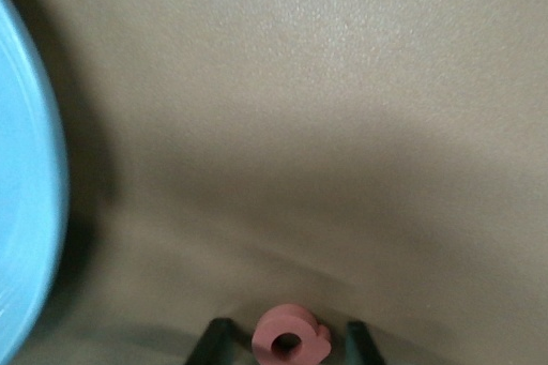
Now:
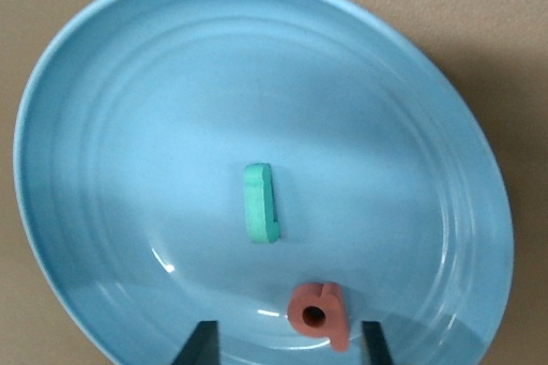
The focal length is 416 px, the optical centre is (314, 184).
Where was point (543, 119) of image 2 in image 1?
[151, 82]
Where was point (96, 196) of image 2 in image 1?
out of view
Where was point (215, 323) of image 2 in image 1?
on the gripper
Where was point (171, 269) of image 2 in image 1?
out of view
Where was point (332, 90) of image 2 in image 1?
out of view
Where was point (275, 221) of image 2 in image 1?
out of view
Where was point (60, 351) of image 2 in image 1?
out of view
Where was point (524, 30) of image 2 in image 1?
out of view
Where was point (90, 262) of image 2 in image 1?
out of view
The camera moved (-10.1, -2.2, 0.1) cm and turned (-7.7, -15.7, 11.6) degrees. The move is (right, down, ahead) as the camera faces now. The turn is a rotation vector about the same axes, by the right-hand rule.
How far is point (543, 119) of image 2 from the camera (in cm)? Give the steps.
Same point in image 1: (151, 82)
Lens distortion: small
Without the rotation = (151, 82) rotated by (7.7, 15.7, -11.6) degrees = (247, 53)
Shift in x = 247 − 543 = -296 px
Pixels from centre = 247 − 314 = -67 px
Depth = (focal length × move right − pixels from centre × move ahead) ÷ shift = (416 × (-10.1) − (-67) × 0.1) ÷ (-296) = (-4201.6 − (-6.7)) ÷ (-296) = -4194.9 ÷ (-296) = 14.2 cm
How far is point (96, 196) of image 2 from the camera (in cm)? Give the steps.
Same point in image 1: out of view, so can't triangulate
Estimated depth ≈ 18.7 cm
